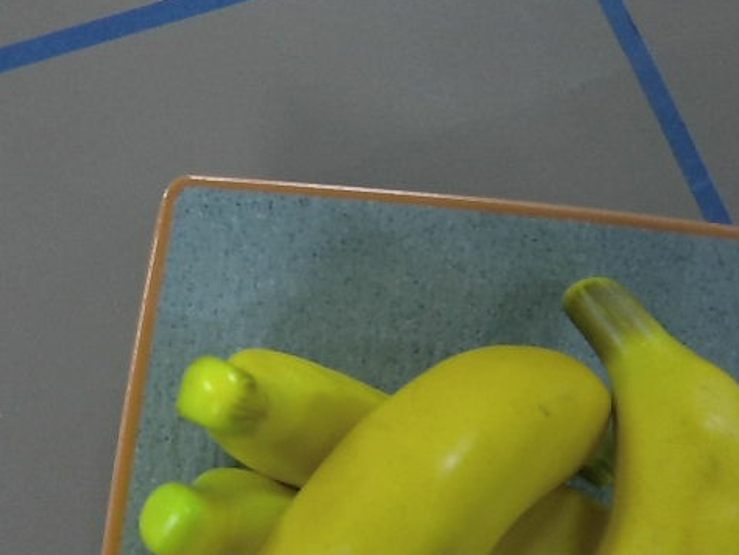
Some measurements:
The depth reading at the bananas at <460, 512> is fourteen centimetres.
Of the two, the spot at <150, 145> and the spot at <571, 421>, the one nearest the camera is the spot at <571, 421>.
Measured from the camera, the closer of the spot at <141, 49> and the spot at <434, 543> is the spot at <434, 543>.
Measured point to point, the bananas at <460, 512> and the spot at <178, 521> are six centimetres apart.
